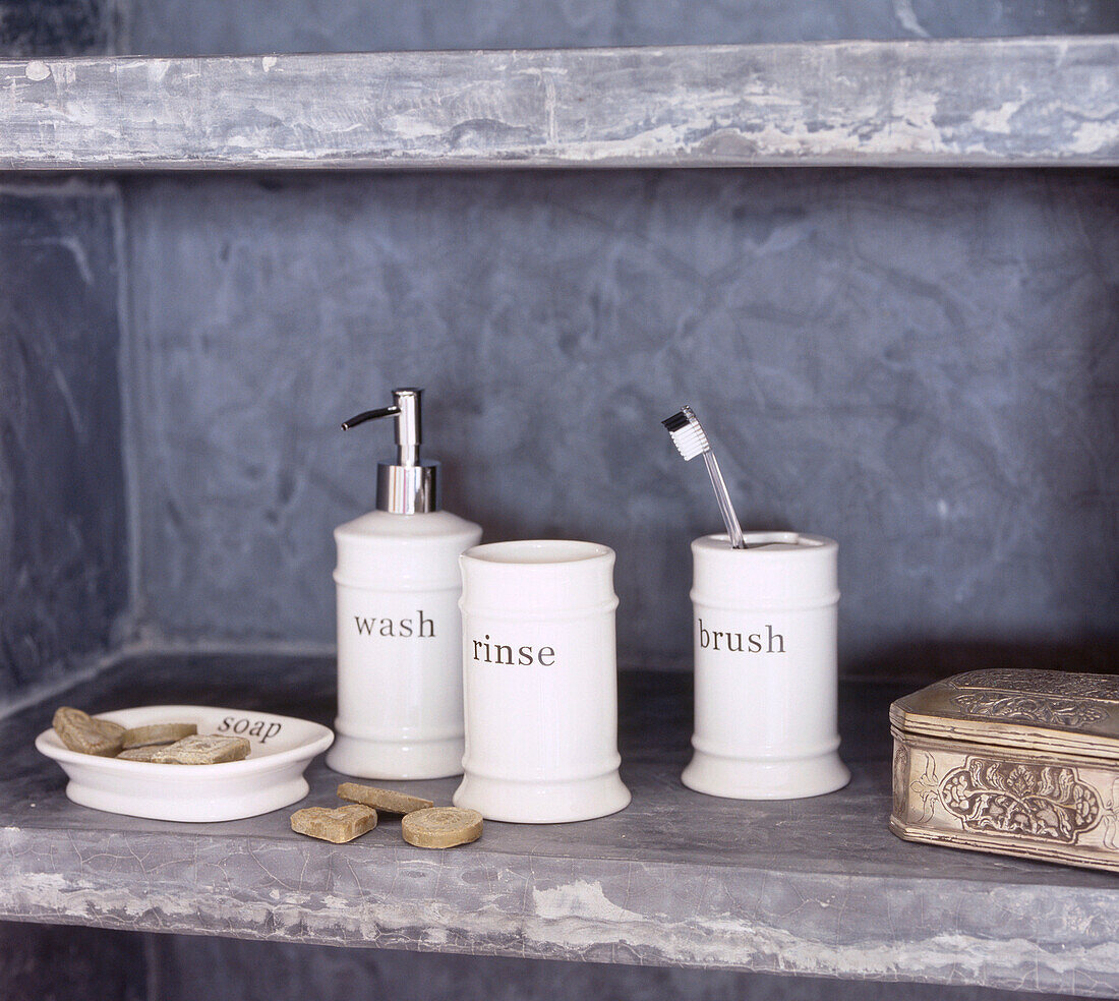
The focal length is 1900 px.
In this picture, how far from the camera is the toothbrush at (702, 447)? Answer: 0.850m.
depth of the white soap dish at (196, 782) Answer: 0.800m.
In this picture, how far from the camera is the white ceramic tumbler at (539, 682)? Answer: 0.796m.
Is the surface at (862, 749) or is the surface at (232, 631) the farther one from the camera? Answer: The surface at (232, 631).
How far away from the viewer does the white soap dispenser bottle at (401, 617) sit? Answer: 0.856m.
The surface at (772, 614) — depth? Answer: 0.819m.
What's the camera's distance to the small soap piece at (381, 799)? Answer: 0.807m.
